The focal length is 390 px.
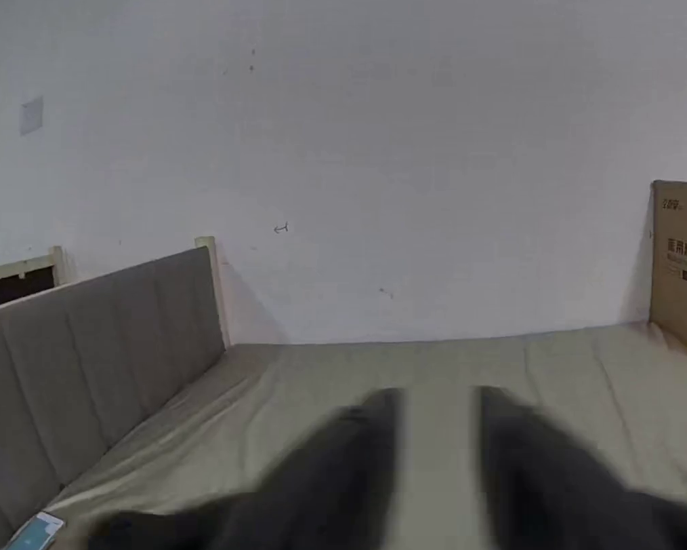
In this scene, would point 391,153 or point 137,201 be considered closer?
point 391,153

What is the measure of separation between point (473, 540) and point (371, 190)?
97.4 cm

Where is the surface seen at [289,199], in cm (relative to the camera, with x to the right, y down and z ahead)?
(-17.9, -23.9, 123.9)

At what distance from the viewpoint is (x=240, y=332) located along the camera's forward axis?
1.381 meters

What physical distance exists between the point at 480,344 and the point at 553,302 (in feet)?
0.931

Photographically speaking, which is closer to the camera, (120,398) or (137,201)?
(120,398)

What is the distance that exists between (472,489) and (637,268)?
98.4 centimetres

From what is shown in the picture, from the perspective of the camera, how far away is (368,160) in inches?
45.52

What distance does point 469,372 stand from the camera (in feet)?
3.166

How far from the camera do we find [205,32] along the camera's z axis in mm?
1180

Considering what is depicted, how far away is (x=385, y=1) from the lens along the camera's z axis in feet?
3.361

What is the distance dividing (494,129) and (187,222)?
3.590 ft

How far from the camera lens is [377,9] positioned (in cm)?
103.7

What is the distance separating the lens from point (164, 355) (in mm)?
997

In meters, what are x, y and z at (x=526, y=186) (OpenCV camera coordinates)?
(0.556, -0.270, 1.064)

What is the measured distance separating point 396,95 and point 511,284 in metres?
0.700

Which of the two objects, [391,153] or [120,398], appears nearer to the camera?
[120,398]

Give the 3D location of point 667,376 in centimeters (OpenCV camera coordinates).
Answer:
(78.1, 28.4, 70.5)

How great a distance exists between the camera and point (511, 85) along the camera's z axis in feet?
3.279

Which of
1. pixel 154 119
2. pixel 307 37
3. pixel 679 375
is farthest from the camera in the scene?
pixel 154 119

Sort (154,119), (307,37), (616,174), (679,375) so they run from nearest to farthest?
(679,375)
(616,174)
(307,37)
(154,119)

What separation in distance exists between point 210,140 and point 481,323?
1104 mm

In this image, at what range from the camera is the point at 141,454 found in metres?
0.731
